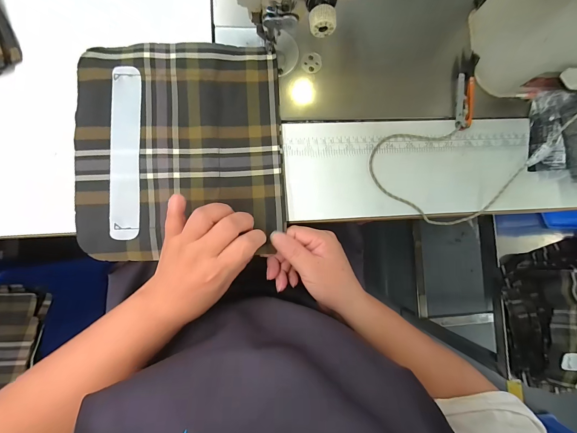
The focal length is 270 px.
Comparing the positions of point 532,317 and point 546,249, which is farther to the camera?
point 546,249

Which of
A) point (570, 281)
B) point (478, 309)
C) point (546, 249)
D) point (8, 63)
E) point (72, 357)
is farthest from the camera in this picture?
point (478, 309)

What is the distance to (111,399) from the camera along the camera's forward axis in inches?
7.64

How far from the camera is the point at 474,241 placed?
997 mm

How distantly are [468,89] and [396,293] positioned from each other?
2.693ft

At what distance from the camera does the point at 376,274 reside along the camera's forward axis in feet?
3.421

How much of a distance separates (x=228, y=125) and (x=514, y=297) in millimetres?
646

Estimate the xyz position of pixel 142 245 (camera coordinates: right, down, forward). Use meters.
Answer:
(-0.162, 0.032, 0.300)

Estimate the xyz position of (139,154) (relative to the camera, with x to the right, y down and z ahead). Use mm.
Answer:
(-165, -69, 301)

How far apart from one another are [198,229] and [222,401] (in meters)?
0.138

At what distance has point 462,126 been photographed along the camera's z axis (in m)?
0.334

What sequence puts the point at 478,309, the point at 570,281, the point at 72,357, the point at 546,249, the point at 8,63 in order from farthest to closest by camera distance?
the point at 478,309 > the point at 546,249 > the point at 570,281 > the point at 8,63 > the point at 72,357

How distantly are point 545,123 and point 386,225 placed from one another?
0.697 metres

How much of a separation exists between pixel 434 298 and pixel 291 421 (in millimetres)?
1083

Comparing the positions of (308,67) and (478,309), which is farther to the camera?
(478,309)

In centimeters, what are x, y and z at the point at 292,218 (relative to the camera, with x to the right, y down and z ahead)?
(0.4, 0.3, 31.6)

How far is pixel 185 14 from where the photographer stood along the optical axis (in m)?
0.436

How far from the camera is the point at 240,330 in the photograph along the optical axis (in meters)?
0.241

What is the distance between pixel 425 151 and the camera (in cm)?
33.8

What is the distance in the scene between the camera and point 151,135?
12.00 inches

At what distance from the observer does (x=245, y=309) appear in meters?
0.272

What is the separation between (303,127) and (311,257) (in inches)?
6.14

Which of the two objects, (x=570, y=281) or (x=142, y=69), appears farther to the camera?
(x=570, y=281)
